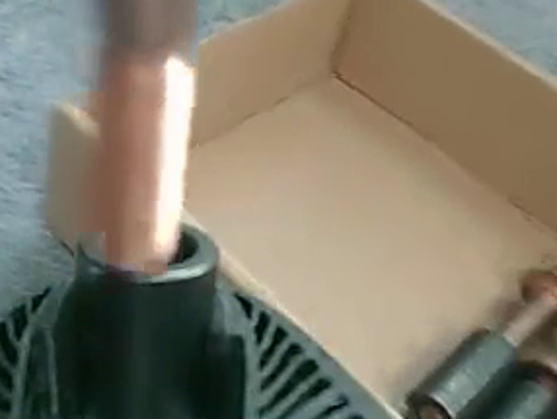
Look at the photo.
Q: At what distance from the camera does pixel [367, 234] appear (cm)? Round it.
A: It's 30 cm away.
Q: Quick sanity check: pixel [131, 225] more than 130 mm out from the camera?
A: no
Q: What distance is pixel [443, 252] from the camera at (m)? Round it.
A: About 0.31 m from the camera.
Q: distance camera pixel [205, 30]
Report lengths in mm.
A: Depth: 367 mm.
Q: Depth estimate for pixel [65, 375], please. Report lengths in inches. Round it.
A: About 4 in.
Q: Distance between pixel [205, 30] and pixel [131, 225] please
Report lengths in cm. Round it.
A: Looks like 27 cm.
